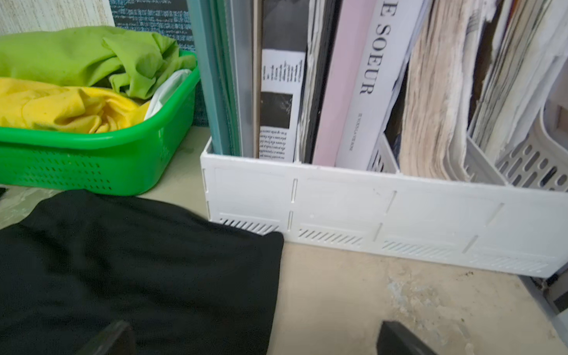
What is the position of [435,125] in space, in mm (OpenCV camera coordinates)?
(118, -38, 222)

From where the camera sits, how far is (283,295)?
22.8 cm

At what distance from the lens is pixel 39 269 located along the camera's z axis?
20.3 centimetres

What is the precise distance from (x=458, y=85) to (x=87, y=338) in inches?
13.27

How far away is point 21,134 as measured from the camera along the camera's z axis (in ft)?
0.677

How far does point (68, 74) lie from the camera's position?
0.897 feet

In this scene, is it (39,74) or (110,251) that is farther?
(39,74)

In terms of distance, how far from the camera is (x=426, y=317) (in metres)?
0.229

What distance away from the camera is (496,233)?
0.801 feet

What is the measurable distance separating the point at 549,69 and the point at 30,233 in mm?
488

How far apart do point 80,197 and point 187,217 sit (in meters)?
0.127

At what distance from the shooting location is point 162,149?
0.296 metres

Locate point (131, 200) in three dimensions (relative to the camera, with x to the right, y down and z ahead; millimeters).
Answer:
(-180, 25, 288)

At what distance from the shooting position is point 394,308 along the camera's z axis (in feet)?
0.760

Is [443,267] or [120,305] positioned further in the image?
[443,267]

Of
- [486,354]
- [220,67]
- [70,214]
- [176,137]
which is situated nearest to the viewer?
[220,67]

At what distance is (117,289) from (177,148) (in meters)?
0.220

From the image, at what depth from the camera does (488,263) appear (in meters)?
0.267

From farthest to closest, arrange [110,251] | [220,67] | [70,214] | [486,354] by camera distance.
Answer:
[70,214] → [110,251] → [486,354] → [220,67]

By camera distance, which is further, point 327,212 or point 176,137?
point 176,137

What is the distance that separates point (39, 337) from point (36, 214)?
5.50 inches

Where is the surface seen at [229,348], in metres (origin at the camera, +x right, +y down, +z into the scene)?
(-0.041, 0.118, 0.185)

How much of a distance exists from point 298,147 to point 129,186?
196 millimetres
